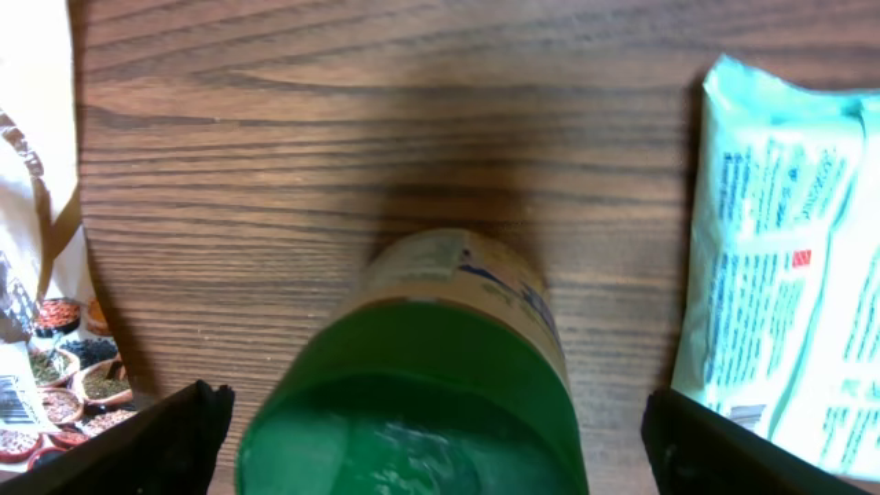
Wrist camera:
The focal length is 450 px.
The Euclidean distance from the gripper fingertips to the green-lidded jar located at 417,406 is 1.1 in.
